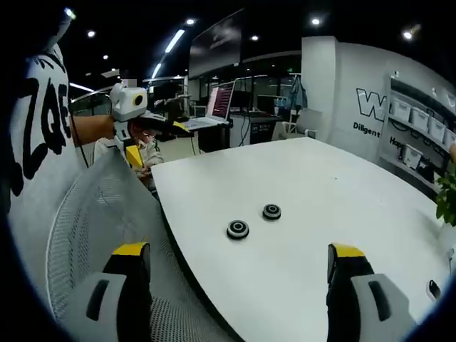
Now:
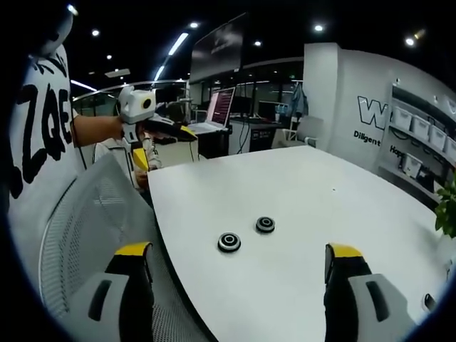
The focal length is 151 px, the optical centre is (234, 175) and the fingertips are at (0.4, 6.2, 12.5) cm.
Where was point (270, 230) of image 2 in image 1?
[276, 217]
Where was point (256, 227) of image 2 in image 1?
[263, 214]
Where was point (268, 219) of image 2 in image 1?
[274, 206]
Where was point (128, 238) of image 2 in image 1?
[134, 232]
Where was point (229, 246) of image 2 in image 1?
[238, 233]
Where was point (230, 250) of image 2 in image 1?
[239, 237]
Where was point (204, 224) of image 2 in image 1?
[212, 213]
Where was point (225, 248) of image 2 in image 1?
[234, 235]
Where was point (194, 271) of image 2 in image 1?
[204, 259]
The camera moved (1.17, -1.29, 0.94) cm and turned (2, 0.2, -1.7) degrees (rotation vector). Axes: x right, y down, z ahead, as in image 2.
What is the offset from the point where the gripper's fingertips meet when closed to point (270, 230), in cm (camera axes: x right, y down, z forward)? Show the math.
Match in image 1: (276, 217)
Lens distortion: small
Corrected for the turn = (276, 217) rotated by (-2, -0.2, 1.7) degrees = (275, 224)
Disparity in y = 224 - 230 = -6 px, too small to triangulate
Depth ≈ 30.9 cm
Right of the camera ≈ 7.9 cm
Down from the camera ≈ 12.1 cm
From the fingertips = (right, down, depth) - fingertips = (7.9, 12.1, 30.9) - (0.4, 6.2, 12.5) = (7.5, 5.9, 18.4) cm
Between the fingers? no
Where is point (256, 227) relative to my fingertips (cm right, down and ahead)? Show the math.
Match in image 1: (263, 214)
Lens distortion: small
Corrected for the turn = (263, 214) rotated by (-2, -0.2, 1.7) degrees = (261, 220)
Disparity in y = 220 - 227 = -7 px, too small to triangulate
Depth ≈ 32.6 cm
Right of the camera ≈ 5.1 cm
Down from the camera ≈ 11.9 cm
From the fingertips = (right, down, depth) - fingertips = (5.1, 11.9, 32.6) - (0.4, 6.2, 12.5) = (4.7, 5.7, 20.1) cm
Between the fingers? no
